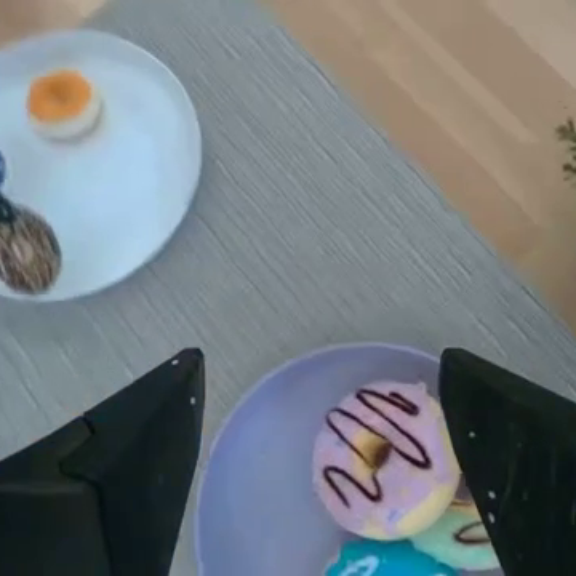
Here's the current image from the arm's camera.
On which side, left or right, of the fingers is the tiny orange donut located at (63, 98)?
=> left
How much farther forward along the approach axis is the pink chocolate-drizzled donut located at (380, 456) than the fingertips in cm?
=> 13.0 cm
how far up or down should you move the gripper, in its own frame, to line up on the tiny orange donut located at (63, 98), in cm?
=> up by 5.5 cm
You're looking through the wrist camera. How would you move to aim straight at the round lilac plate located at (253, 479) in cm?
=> left by 3.0 cm and down by 16.4 cm
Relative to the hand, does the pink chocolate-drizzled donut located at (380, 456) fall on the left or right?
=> right
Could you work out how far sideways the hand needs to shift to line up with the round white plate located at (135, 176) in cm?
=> left by 11.7 cm
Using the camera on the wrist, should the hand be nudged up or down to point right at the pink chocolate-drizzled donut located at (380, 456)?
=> down
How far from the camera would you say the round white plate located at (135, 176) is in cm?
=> 36.7 cm
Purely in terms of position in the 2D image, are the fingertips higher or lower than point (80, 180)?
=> lower
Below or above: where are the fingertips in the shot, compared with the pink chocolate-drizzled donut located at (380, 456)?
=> above
